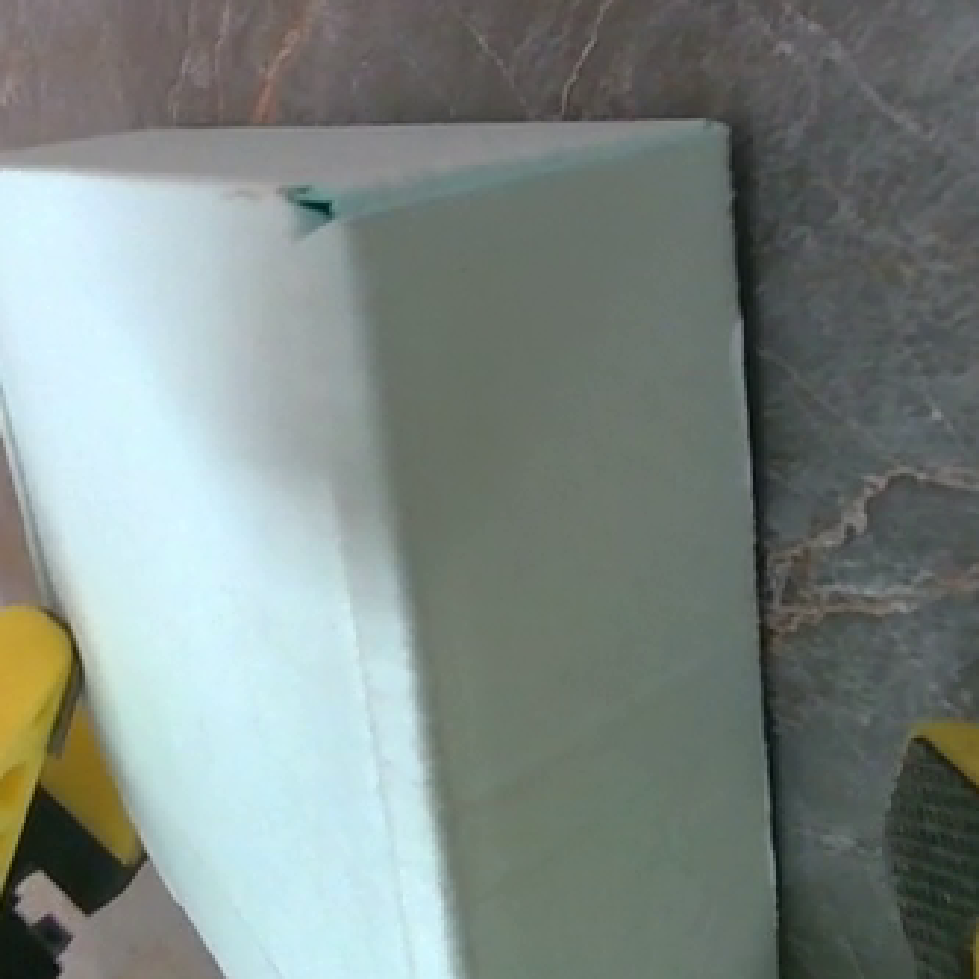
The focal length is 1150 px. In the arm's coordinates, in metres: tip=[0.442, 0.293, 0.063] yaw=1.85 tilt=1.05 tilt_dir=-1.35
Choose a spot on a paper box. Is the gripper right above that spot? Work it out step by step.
Paper box: at (401, 592)
Going straight down, the gripper lands at: (527, 728)
Offset right in the picture ~ -0.007 m
Offset up in the picture ~ 0.013 m
Picture right, in the arm's axes = (cos(yaw), sin(yaw)) = (cos(1.85), sin(1.85)) = (-0.276, 0.961)
Picture up, in the arm's axes = (-sin(yaw), cos(yaw)) = (-0.961, -0.276)
Move = offset right * picture right + offset up * picture up = -0.007 * (-0.276, 0.961) + 0.013 * (-0.961, -0.276) = (-0.011, -0.010) m
Goal = tip + move = (0.442, 0.293) + (-0.011, -0.010) = (0.431, 0.283) m
Distance to move = sqrt((-0.011)**2 + (-0.010)**2) = 0.015 m
Lined up (within 0.02 m)? 0.015 < 0.02, so yes
